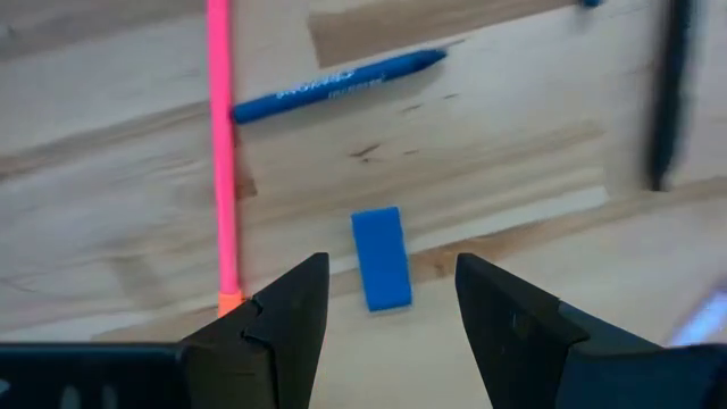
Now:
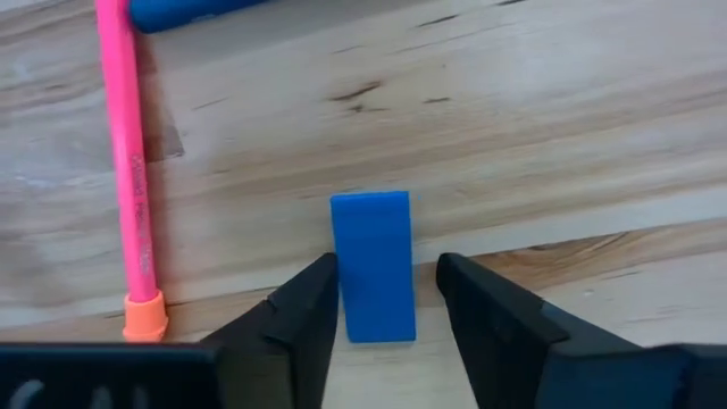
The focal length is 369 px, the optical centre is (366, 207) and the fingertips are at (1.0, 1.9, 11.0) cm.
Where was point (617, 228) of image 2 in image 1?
[532, 219]
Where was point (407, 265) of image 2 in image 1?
[402, 255]
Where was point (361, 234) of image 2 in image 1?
[372, 237]
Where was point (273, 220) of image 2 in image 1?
[315, 233]
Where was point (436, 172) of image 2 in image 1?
[415, 194]
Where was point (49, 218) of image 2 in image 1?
[161, 245]
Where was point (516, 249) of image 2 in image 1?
[470, 238]
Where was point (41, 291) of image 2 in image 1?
[150, 297]
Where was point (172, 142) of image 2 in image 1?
[249, 188]
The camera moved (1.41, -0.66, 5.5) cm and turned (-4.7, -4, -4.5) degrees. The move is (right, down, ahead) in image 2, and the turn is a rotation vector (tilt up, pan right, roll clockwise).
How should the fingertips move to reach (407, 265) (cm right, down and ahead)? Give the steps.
Same point in image 1: (402, 255)
Lens distortion: small
Without the rotation = (402, 255) rotated by (4.7, 4, 4.5) degrees = (425, 228)
Parallax in y = 228 - 265 = -37 px
Pixels from centre = 228 - 207 = 21 px
Depth = (focal length · move down - pixels from centre · move ahead) / parallax = (369 · (-0.66) - 21 · 5.5) / (-37) = (-243.54 - 115.5) / (-37) = -359.04 / (-37) = 9.7 cm
Right of the camera = (x - centre x) · depth / focal length = (407 - 366) · 9.7 / 369 = 1.1 cm
Down from the camera = (y - centre y) · depth / focal length = (265 - 207) · 9.7 / 369 = 1.5 cm
Offset = (right, down, depth) - fingertips = (1.1, 1.5, 9.7) - (1.0, 1.9, 11.0) = (0.1, -0.4, -1.3) cm
If I closed now, would that point be between the fingertips? yes
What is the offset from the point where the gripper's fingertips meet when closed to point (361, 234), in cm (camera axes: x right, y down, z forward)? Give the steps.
Same point in image 1: (372, 237)
Lens distortion: small
Without the rotation = (372, 237) rotated by (4.7, 4, 4.5) degrees = (397, 208)
Parallax in x = 397 - 361 = 36 px
Pixels from centre = 397 - 366 = 31 px
Depth = (focal length · move right - pixels from centre · move ahead) / parallax = (369 · 1.41 - 31 · 5.5) / 36 = (520.29 - 170.5) / 36 = 349.79 / 36 = 9.7 cm
Right of the camera = (x - centre x) · depth / focal length = (361 - 366) · 9.7 / 369 = -0.1 cm
Down from the camera = (y - centre y) · depth / focal length = (234 - 207) · 9.7 / 369 = 0.7 cm
Offset = (right, down, depth) - fingertips = (-0.1, 0.7, 9.7) - (1.0, 1.9, 11.0) = (-1.1, -1.2, -1.3) cm
If I closed now, would that point be between the fingertips? maybe
